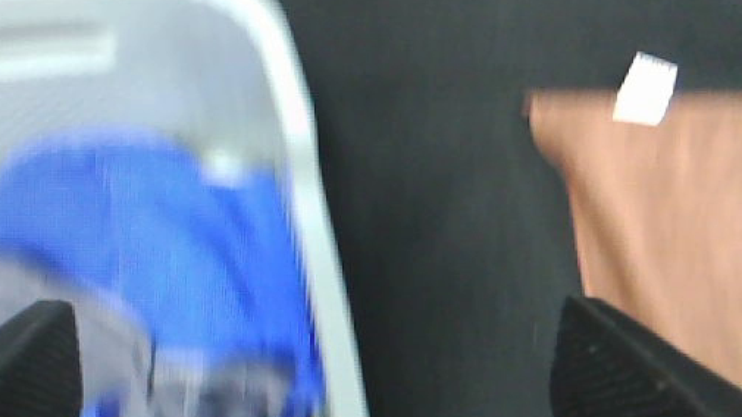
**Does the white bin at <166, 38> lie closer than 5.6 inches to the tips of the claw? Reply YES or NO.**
NO

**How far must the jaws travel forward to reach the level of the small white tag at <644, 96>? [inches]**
~13.1 inches

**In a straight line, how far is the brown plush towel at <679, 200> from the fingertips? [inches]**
~14.9 inches

